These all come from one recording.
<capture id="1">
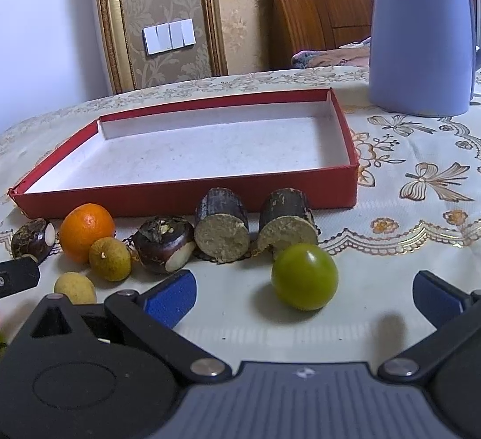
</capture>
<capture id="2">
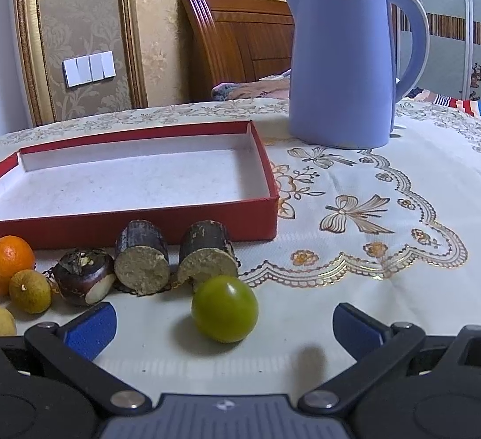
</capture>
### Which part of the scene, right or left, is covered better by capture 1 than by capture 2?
left

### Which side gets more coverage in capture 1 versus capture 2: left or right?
left

